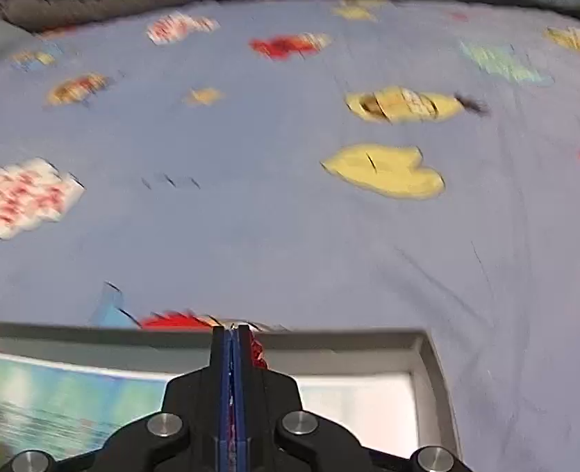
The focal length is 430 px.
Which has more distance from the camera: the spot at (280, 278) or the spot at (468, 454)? spot at (280, 278)
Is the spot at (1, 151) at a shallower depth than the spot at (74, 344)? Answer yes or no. No
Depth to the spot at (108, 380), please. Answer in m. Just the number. 0.214
